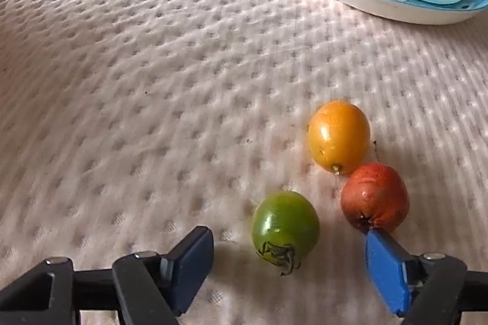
Operator: To crop the green tomato seen at (x=285, y=229) out of this picture while leaving the red fruit seen at (x=374, y=204) in, which edge, left or right, should the crop come from?
Robot: left
Operator: Excluding the object nearer the left edge of the view, which one remains, the red fruit seen at (x=374, y=204) or the green tomato seen at (x=285, y=229)?
Robot: the red fruit
Operator: Suppose the photo is turned upside down. Does the orange fruit seen at (x=339, y=135) end up nearer the top than the green tomato seen at (x=285, y=229)?
Robot: no
Operator: Treated as a south-up map, would the red fruit seen at (x=374, y=204) lie to the north of the orange fruit seen at (x=339, y=135)?
Robot: yes
